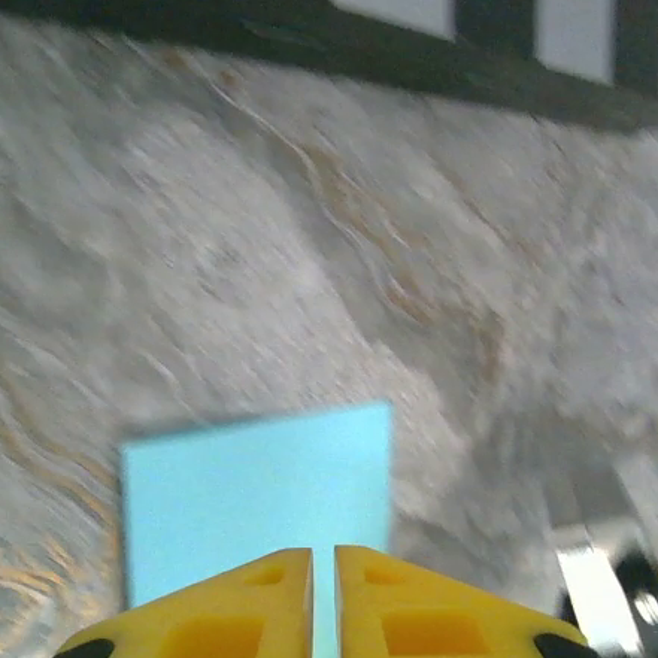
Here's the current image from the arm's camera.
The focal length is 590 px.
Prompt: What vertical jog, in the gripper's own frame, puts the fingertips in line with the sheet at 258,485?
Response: down 4.3 cm

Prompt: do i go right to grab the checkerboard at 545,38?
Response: yes

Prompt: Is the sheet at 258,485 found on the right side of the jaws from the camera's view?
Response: no

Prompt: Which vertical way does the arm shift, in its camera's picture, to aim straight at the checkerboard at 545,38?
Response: up

